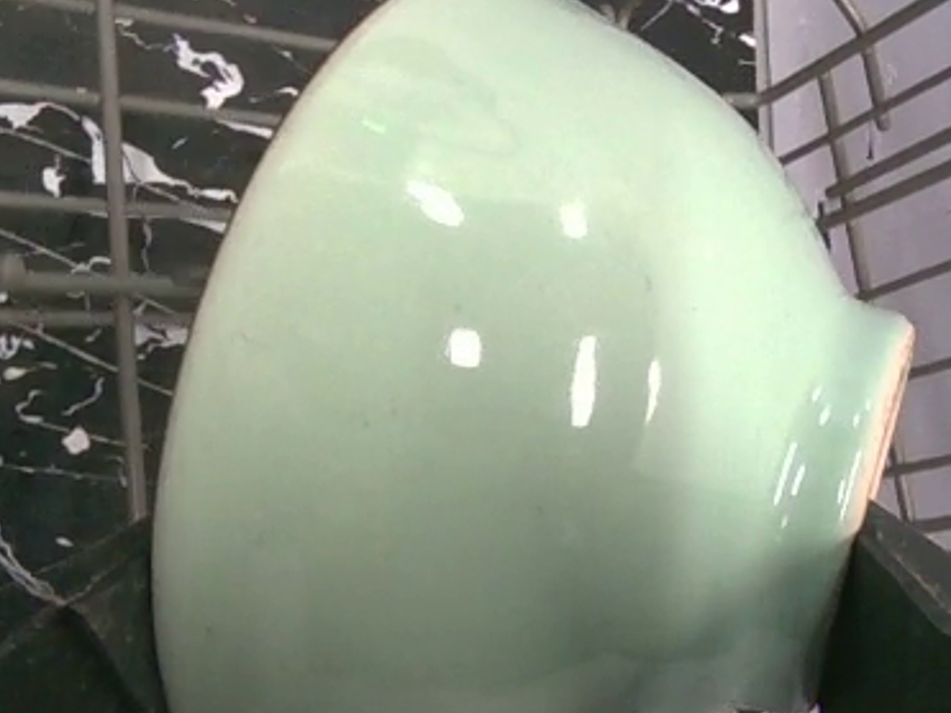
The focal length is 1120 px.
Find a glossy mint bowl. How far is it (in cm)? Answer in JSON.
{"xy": [544, 375], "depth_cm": 10.4}
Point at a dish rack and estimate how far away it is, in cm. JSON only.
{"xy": [877, 167], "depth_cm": 44.5}
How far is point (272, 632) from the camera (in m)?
0.106
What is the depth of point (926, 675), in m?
0.095
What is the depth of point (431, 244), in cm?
10.2
